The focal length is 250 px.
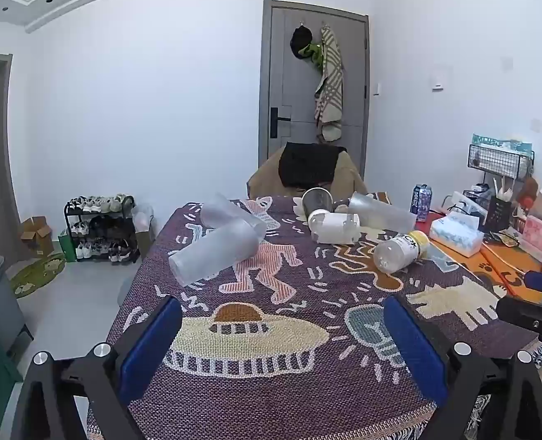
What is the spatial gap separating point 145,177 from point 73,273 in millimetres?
1038

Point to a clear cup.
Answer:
(380,211)

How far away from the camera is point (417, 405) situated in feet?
0.62

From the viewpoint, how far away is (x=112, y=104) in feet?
5.22

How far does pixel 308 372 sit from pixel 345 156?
3.571ft

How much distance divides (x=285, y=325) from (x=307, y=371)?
3.28 inches

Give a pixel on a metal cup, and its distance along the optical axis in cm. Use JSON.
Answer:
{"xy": [317, 199], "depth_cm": 66.5}

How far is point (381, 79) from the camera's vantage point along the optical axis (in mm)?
1622

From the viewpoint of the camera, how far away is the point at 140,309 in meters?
0.32

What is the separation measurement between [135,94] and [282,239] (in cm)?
180.5

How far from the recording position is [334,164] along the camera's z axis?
1.18 meters

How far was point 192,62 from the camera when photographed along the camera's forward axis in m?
1.60

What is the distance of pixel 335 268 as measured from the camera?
473 millimetres

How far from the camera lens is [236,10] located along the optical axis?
1476mm

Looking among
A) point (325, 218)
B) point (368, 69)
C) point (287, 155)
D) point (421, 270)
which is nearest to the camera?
point (421, 270)

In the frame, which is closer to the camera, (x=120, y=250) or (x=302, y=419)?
(x=302, y=419)

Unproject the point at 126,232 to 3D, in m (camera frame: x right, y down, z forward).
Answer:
(-1.167, 0.092, 1.809)

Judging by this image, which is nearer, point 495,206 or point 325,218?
point 325,218

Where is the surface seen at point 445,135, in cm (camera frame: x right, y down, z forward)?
(93.7, -46.7, 108.7)
